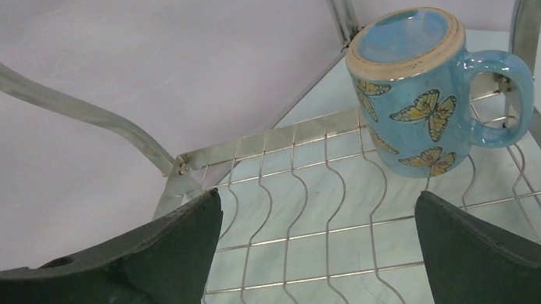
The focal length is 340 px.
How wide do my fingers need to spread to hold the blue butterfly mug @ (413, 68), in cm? 10.9 cm
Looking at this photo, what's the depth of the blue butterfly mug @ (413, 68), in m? 0.218 m
